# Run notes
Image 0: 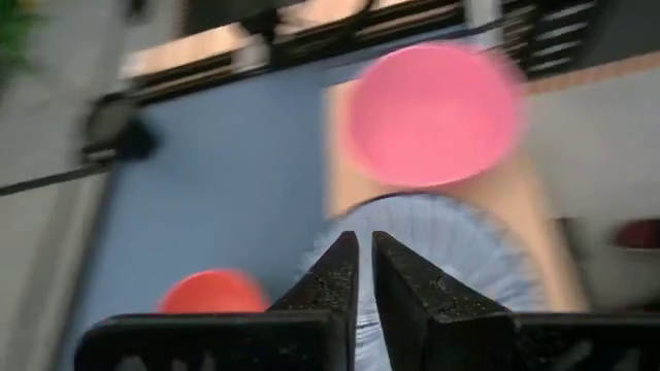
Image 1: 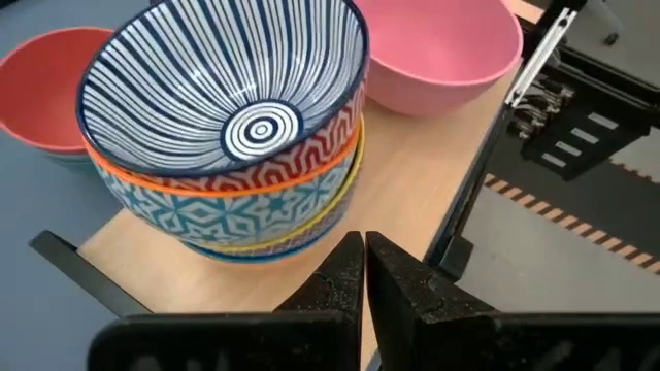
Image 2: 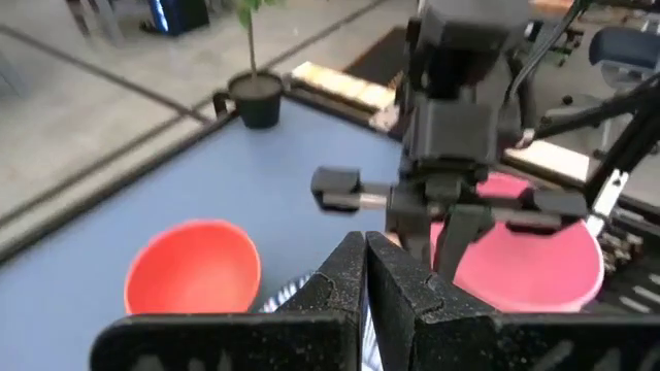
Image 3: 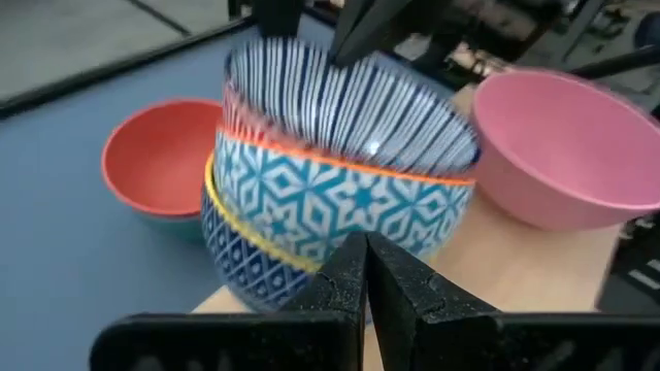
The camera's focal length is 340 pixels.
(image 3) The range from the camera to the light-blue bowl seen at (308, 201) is 11.0 cm.
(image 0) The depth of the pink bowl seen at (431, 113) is 33.9 cm.
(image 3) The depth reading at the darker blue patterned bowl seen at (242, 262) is 12.5 cm.
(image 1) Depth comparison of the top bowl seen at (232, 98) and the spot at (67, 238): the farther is the spot at (67, 238).
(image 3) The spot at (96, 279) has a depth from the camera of 36.6 cm.
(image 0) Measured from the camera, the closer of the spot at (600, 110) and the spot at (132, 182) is the spot at (132, 182).
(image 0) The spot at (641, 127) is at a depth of 133.3 cm.
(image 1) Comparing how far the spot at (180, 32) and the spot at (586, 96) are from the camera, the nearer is the spot at (180, 32).
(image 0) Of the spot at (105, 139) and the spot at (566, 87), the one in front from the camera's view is the spot at (105, 139).
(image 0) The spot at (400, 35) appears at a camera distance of 64.2 cm.
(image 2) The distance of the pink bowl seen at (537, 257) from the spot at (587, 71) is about 319.5 cm.
